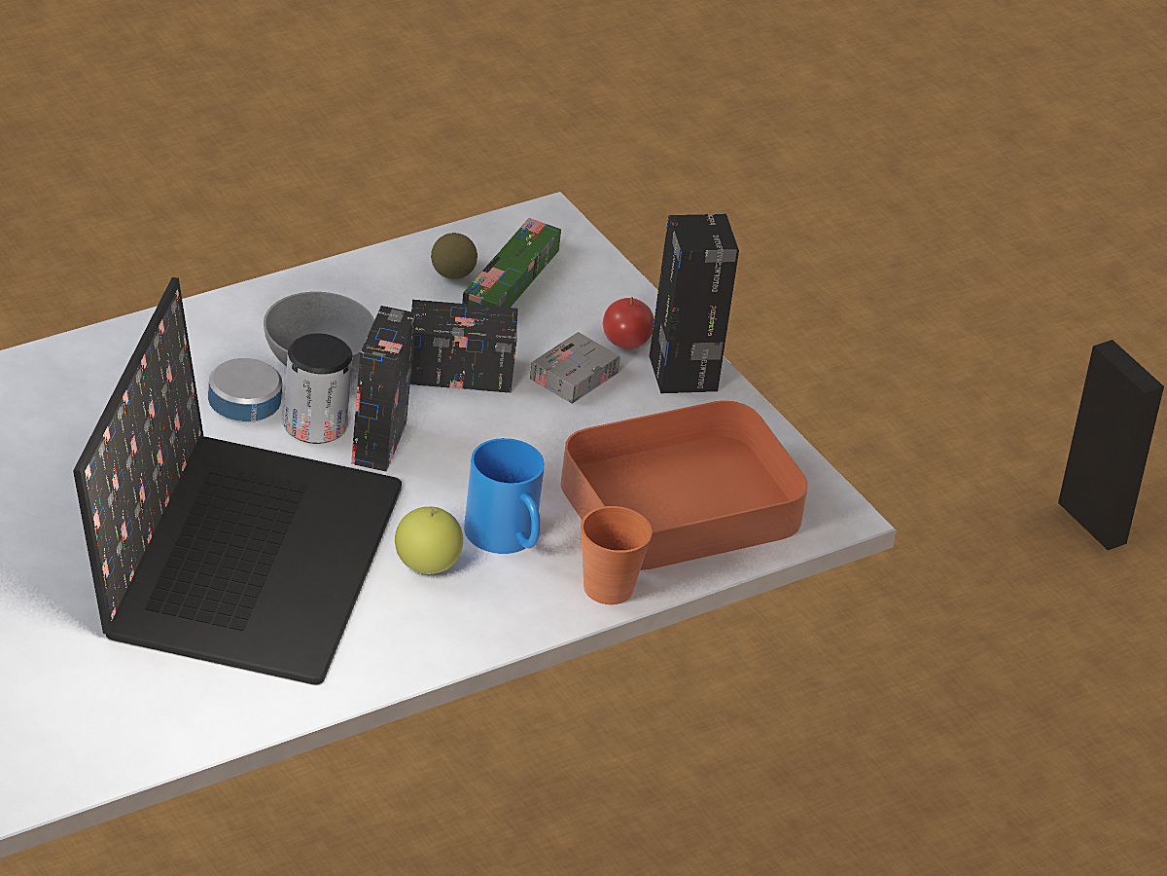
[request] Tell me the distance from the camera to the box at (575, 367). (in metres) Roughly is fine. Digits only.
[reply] 4.8
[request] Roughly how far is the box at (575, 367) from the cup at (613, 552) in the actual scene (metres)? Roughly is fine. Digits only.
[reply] 0.4
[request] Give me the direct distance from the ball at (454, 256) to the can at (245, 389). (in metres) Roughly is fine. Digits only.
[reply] 0.4
